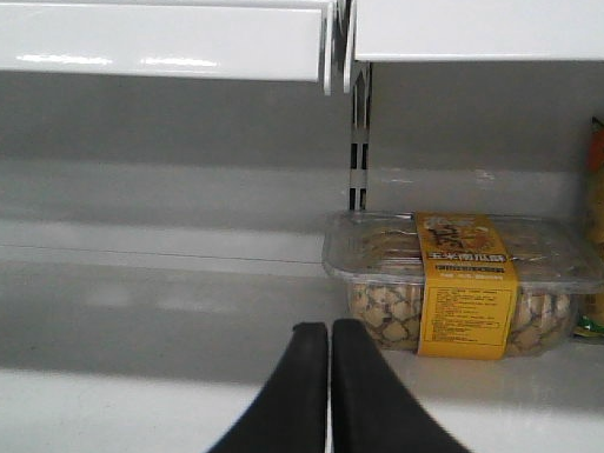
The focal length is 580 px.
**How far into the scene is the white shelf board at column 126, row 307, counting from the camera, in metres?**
0.61 metres.

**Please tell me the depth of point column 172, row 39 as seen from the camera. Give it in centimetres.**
24 centimetres.

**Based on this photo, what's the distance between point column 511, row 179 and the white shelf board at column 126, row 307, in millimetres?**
416 millimetres.

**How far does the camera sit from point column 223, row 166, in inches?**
25 inches.

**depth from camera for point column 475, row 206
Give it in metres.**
0.61 metres.

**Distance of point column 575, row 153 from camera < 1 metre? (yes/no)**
Yes.

